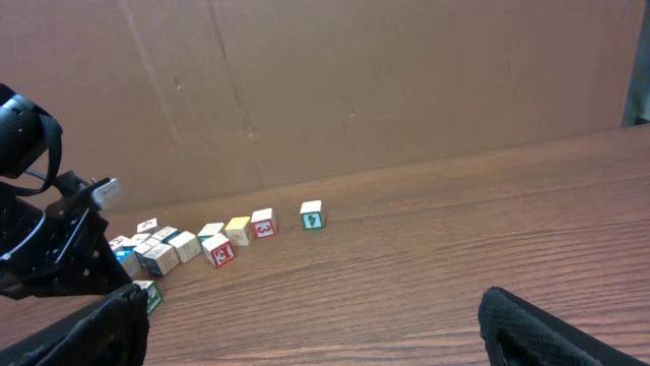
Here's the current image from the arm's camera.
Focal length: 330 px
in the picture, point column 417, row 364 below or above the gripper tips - below
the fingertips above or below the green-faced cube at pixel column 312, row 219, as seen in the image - below
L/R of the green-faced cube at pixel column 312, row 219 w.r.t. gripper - left
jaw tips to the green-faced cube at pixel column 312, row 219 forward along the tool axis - 340 millimetres
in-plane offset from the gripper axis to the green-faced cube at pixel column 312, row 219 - left 17 millimetres, down 176 millimetres
